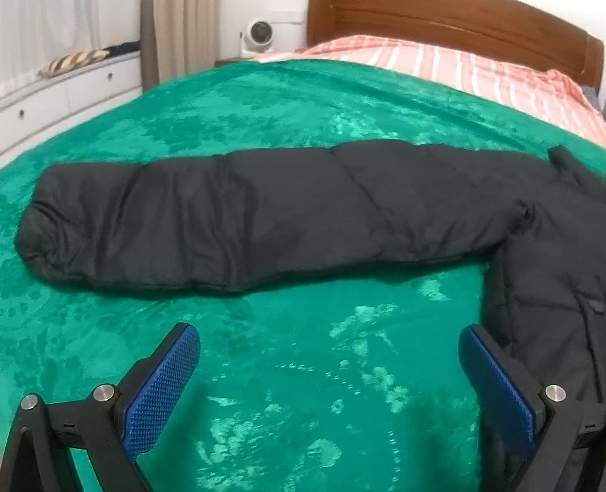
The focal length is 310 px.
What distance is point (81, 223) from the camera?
0.187 m

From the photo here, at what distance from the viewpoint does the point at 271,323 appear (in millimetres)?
173

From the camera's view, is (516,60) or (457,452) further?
(516,60)

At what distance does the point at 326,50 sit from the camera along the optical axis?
1573 millimetres

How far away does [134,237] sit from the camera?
0.639 feet

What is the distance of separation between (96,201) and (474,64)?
1.683 metres

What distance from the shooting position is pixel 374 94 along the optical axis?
57.5 centimetres

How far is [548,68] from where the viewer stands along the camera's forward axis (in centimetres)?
114.1

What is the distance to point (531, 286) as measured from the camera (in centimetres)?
15.5

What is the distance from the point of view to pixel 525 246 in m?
0.184

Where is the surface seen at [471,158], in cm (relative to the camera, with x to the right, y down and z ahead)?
(18.2, -9.5, 29.1)

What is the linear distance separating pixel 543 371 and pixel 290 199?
0.655ft

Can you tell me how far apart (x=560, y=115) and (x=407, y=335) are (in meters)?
1.553

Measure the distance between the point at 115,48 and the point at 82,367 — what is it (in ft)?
6.957

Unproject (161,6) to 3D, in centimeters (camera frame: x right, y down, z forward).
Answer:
(-94.5, -150.0, 137.7)

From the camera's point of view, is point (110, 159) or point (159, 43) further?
point (159, 43)

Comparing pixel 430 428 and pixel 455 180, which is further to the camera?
pixel 455 180

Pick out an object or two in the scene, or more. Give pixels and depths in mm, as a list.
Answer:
- green bedspread (280, 408): 135 mm
- wooden headboard (451, 16): 1276 mm
